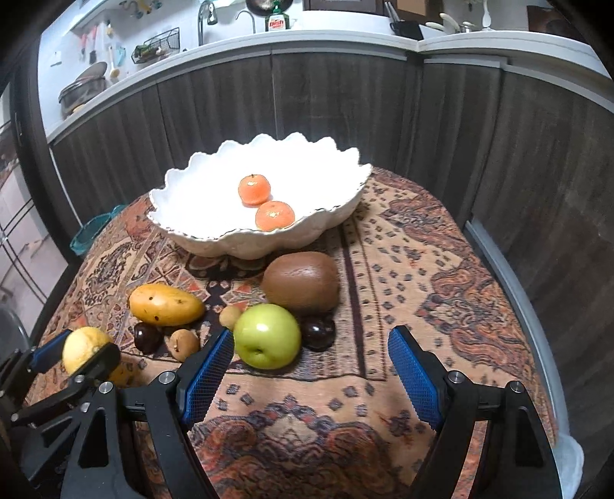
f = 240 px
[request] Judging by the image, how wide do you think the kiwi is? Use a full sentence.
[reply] To grasp the kiwi, the gripper must open about 6.1 cm.
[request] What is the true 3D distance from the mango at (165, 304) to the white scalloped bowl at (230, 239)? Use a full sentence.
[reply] The mango and the white scalloped bowl sit about 7.7 cm from each other.
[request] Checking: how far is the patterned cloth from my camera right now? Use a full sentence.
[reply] The distance between the lens and the patterned cloth is 23.4 cm.
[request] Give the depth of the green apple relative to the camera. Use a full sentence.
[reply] The green apple is at a depth of 14.5 cm.
